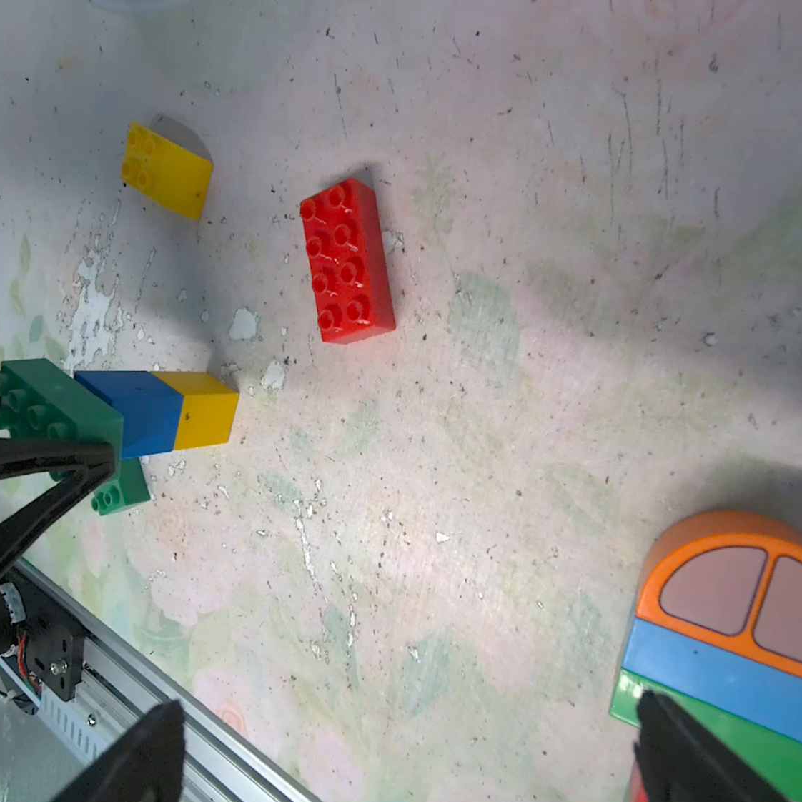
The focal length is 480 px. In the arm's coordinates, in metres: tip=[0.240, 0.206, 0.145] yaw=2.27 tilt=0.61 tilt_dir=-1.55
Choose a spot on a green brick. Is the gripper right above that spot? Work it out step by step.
Green brick: pixel (795, 766)
Spot straight below the gripper: (546, 539)
Gap right in the image ≈ 0.085 m
Gap up in the image ≈ -0.048 m
Image right, in the arm's axes = (cos(yaw), sin(yaw)) = (cos(2.27), sin(2.27)) = (-0.644, 0.765)
Image up, in the arm's axes = (-sin(yaw), cos(yaw)) = (-0.765, -0.644)
Move = gap right · image right + gap up · image up = 0.085 · (-0.644, 0.765) + (-0.048) · (-0.765, -0.644) = (-0.018, 0.096) m
New position = tip + move = (0.240, 0.206) + (-0.018, 0.096) = (0.222, 0.302) m
Distance to move = √((-0.018)² + 0.096²) = 0.098 m
Lined up (within 0.02 m)? 0.098 ≥ 0.02, so no
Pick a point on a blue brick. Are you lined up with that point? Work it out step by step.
Blue brick: pixel (137, 394)
Spot straight below the gripper: (546, 539)
Gap right in the image ≈ -0.188 m
Gap up in the image ≈ 0.058 m
Image right, in the arm's axes = (cos(yaw), sin(yaw)) = (cos(2.27), sin(2.27)) = (-0.644, 0.765)
Image up, in the arm's axes = (-sin(yaw), cos(yaw)) = (-0.765, -0.644)
Move = gap right · image right + gap up · image up = -0.188 · (-0.644, 0.765) + 0.058 · (-0.765, -0.644) = (0.077, -0.181) m
New position = tip + move = (0.240, 0.206) + (0.077, -0.181) = (0.317, 0.025) m
Distance to move = √(0.077² + (-0.181)²) = 0.197 m
Lined up (within 0.02 m)? 0.197 ≥ 0.02, so no
